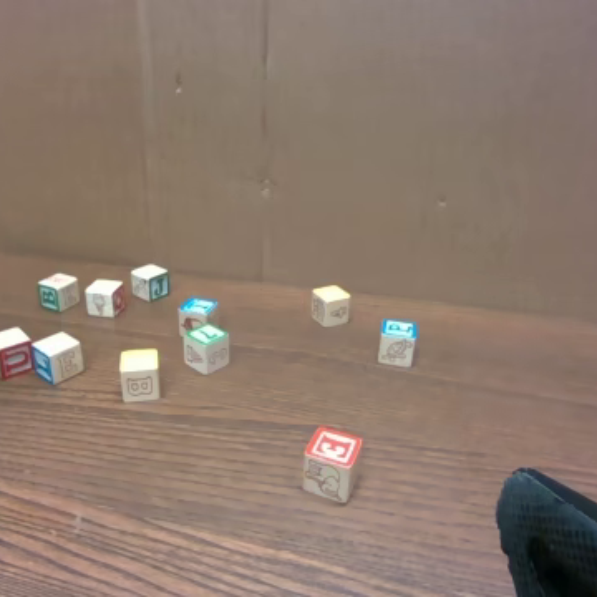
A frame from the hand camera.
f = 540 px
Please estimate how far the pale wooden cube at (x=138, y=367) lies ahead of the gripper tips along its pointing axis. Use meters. 0.29
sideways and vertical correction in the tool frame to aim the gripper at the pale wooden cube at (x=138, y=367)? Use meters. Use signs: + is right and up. -0.08, -0.16
